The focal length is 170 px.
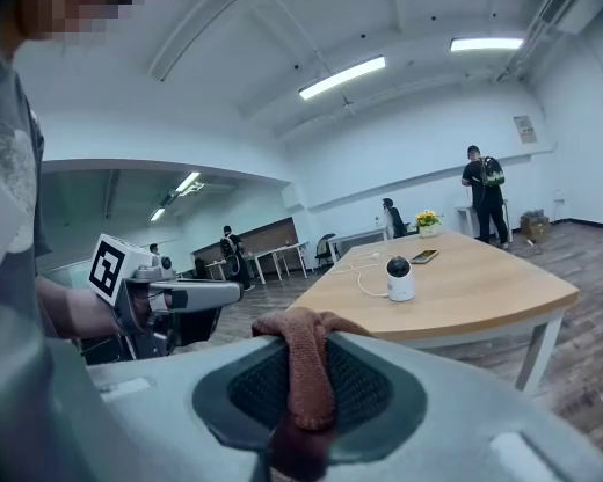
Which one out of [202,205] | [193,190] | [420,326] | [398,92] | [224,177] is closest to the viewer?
[420,326]

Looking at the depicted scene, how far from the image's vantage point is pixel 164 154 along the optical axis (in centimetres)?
156.8

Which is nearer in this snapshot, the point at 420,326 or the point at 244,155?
the point at 420,326

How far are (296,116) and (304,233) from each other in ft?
8.148

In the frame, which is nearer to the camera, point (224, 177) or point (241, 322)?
point (241, 322)

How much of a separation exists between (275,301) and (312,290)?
222.8cm

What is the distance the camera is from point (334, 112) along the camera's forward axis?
286.3 cm

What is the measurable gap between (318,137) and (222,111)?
1.950m

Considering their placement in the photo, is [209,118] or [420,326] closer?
[420,326]

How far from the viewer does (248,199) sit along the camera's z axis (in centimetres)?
452.9

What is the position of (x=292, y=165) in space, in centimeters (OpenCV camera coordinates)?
(-21.0, -171.6, 378.2)

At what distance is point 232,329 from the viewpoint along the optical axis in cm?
208.4

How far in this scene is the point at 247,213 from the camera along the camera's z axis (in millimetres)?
4637

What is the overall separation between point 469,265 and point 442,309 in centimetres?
28.6

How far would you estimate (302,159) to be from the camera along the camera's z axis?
11.960 feet

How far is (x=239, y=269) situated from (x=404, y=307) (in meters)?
3.740

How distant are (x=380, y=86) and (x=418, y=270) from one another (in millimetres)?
3496

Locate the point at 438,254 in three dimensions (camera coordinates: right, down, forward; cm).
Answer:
(59.8, 5.7, 63.4)

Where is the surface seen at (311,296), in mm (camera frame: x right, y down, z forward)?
(36, 208, 641)

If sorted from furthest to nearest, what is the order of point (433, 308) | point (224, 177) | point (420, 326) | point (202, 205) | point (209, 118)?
1. point (202, 205)
2. point (224, 177)
3. point (209, 118)
4. point (433, 308)
5. point (420, 326)

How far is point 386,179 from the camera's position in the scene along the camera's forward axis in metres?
2.982

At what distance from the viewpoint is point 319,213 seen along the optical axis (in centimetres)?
386.5

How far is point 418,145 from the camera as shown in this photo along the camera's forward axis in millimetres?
2574
